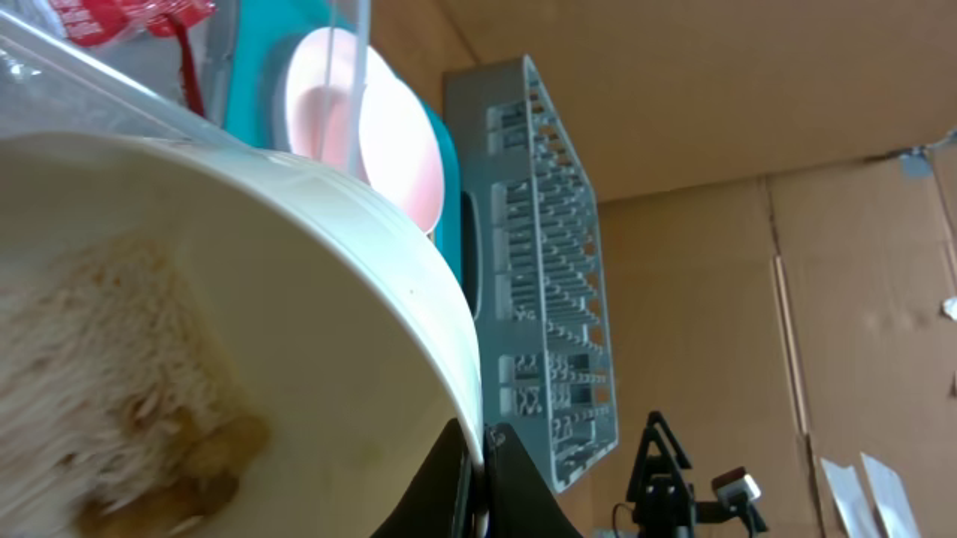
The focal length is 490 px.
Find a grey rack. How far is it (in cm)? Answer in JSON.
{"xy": [530, 209], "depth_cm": 52.6}
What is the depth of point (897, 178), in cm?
99.7
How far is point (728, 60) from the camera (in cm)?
72.8
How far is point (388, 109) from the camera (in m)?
0.345
